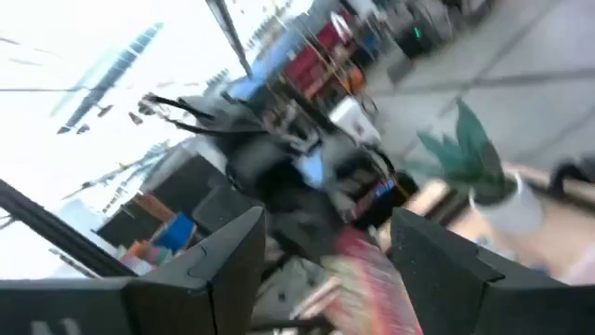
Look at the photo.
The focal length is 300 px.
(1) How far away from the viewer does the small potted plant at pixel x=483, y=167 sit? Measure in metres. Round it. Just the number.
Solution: 0.51
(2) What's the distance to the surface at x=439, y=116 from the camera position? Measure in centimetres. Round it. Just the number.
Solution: 314
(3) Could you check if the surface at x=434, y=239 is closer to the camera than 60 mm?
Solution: no
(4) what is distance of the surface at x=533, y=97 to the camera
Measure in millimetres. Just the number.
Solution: 2233
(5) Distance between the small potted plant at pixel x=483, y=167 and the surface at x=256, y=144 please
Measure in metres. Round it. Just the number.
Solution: 0.40
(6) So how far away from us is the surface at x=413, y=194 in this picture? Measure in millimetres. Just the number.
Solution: 1994
